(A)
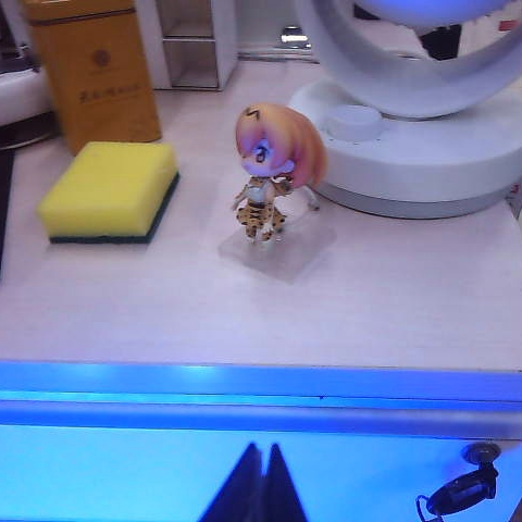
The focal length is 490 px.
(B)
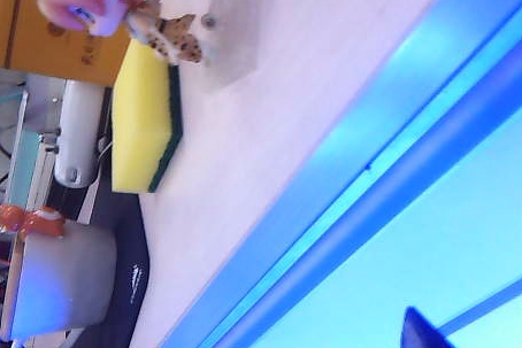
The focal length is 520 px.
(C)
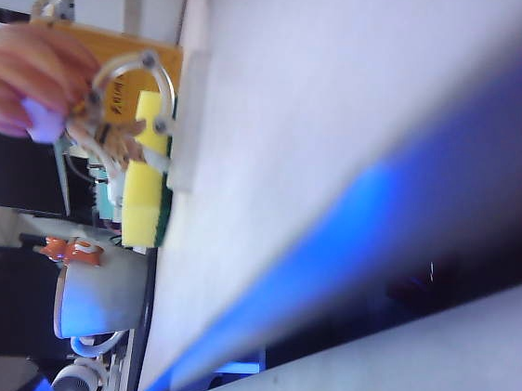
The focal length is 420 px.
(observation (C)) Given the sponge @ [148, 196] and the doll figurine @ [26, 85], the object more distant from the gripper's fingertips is the sponge.
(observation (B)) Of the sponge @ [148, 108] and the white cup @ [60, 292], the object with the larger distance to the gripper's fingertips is the white cup.
